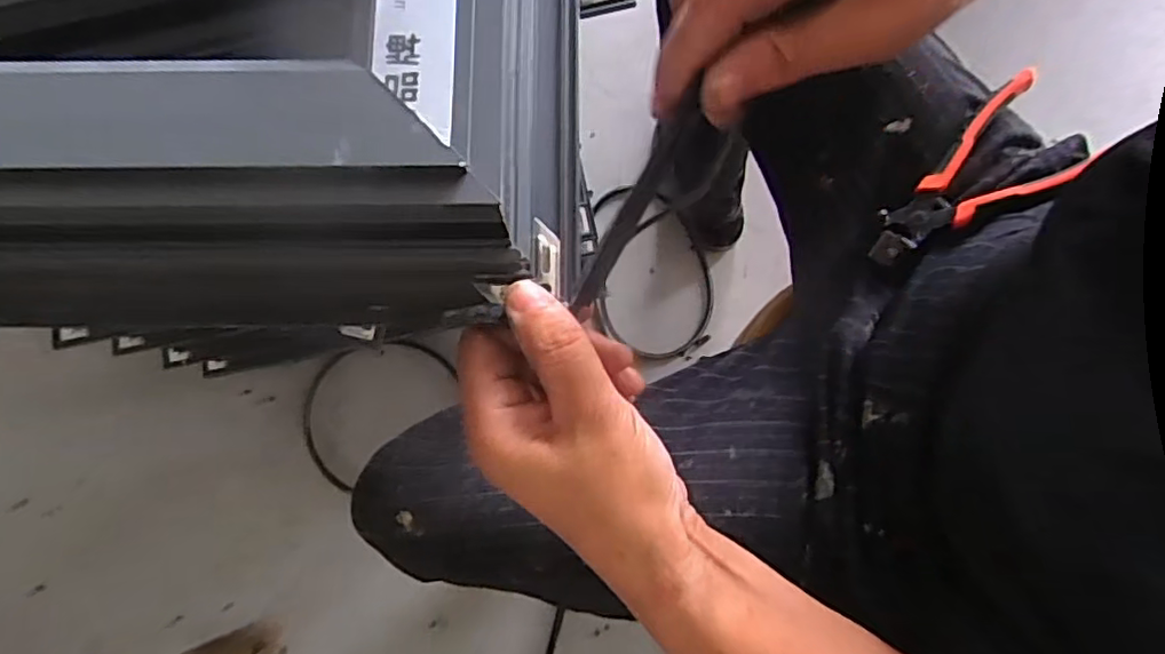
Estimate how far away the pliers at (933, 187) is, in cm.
48.4
